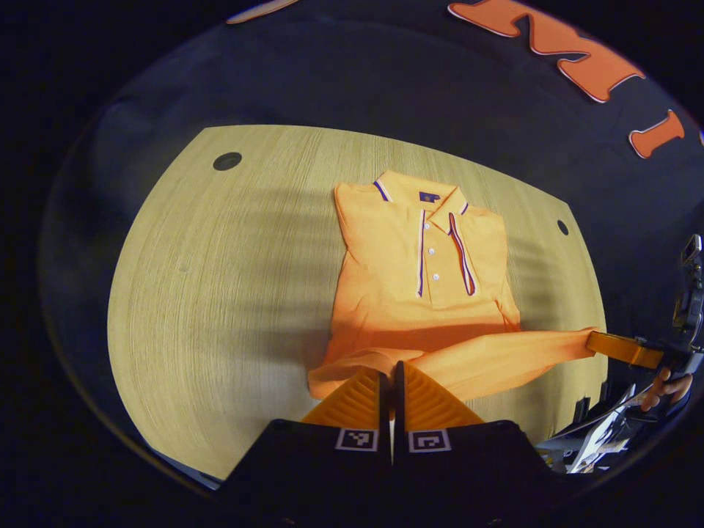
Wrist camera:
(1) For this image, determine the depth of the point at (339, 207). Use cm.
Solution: Roughly 36 centimetres from the viewpoint.
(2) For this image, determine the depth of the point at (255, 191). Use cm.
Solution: Roughly 36 centimetres from the viewpoint.
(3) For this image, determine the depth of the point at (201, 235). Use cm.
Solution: Roughly 30 centimetres from the viewpoint.
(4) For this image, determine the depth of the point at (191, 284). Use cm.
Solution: Roughly 27 centimetres from the viewpoint.
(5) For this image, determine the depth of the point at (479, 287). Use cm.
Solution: Roughly 33 centimetres from the viewpoint.
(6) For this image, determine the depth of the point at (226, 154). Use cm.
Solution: Roughly 39 centimetres from the viewpoint.
